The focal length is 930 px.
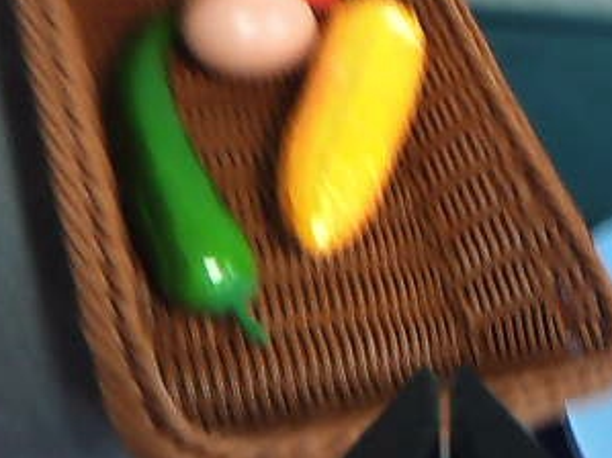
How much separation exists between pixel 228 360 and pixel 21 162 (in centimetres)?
11.1

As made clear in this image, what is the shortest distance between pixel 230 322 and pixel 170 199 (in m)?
0.051

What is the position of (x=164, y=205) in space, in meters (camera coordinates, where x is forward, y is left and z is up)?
(0.333, 0.048, 0.008)

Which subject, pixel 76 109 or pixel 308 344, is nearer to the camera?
pixel 76 109

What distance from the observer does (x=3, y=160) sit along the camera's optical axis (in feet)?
1.209

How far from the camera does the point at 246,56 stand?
0.393 meters

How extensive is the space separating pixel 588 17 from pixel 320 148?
29.7 cm

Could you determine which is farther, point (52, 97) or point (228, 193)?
point (228, 193)

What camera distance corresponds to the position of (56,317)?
341mm

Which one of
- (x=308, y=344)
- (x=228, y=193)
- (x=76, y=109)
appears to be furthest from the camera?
(x=228, y=193)

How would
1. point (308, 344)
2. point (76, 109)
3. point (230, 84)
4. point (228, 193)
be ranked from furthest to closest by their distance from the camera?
1. point (230, 84)
2. point (228, 193)
3. point (308, 344)
4. point (76, 109)

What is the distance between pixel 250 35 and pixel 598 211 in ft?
0.671

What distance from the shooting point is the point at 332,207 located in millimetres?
349

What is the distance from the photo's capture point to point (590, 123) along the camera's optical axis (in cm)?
50.8

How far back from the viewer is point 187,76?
1.336 ft

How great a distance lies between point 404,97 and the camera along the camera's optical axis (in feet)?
1.270

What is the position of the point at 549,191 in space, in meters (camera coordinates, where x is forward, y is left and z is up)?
(0.372, -0.099, 0.015)

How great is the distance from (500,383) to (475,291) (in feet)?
0.245

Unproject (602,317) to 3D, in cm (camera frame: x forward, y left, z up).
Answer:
(34.8, -11.3, -3.5)

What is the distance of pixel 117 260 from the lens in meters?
0.286

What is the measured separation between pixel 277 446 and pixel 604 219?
0.261m

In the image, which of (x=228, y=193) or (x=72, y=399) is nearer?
(x=72, y=399)

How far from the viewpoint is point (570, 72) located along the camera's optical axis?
530mm
